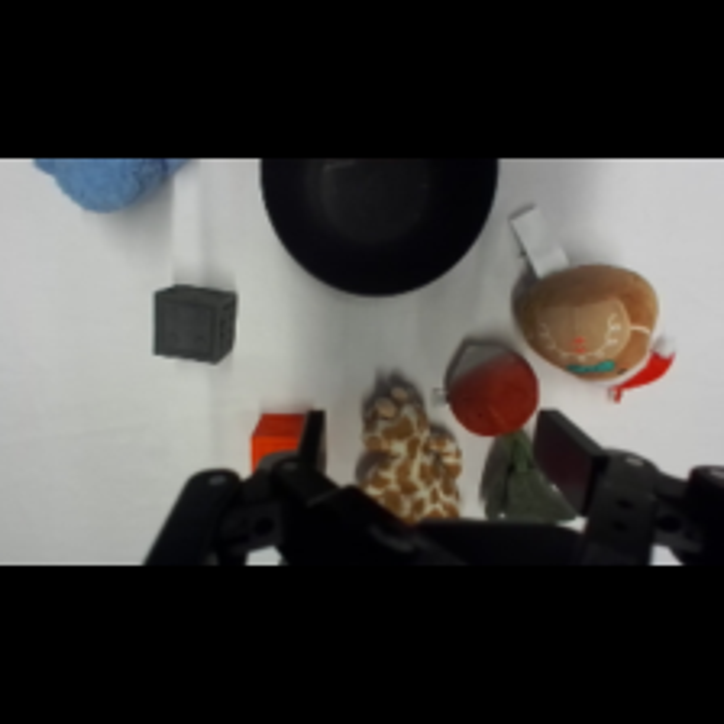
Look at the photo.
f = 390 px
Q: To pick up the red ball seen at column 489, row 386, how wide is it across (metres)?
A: ~0.082 metres
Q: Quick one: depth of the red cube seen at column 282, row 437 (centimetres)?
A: ~36.3 centimetres
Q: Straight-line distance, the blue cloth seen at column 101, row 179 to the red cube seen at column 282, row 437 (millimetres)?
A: ~243 millimetres
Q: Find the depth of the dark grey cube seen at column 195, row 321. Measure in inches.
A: ~13.0 inches
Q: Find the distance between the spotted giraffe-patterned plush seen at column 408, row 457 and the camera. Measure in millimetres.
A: ~372 millimetres
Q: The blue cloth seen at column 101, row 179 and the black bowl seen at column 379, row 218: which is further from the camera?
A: The black bowl
